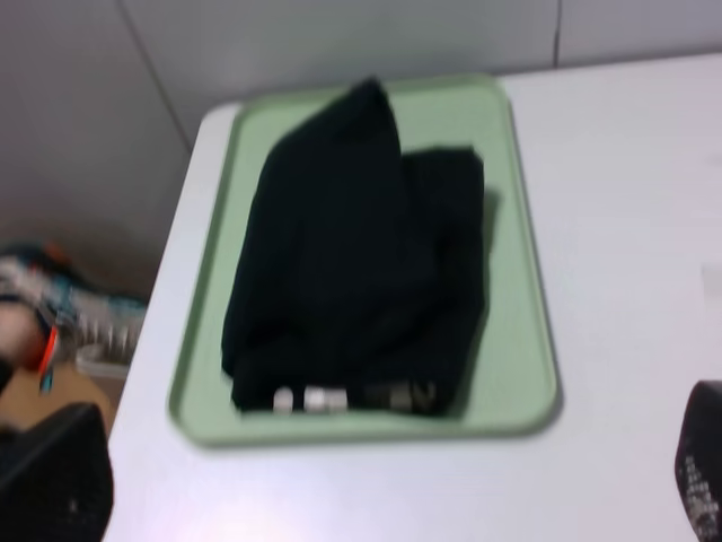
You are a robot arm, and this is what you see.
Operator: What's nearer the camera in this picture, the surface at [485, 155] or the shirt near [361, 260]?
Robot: shirt near [361, 260]
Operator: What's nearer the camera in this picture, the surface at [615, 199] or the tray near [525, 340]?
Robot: tray near [525, 340]
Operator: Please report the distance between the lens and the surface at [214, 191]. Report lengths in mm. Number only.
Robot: 581
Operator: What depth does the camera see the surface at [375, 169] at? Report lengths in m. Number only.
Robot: 0.516
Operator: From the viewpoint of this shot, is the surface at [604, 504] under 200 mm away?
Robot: No.
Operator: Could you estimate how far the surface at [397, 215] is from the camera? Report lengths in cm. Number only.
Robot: 48.0
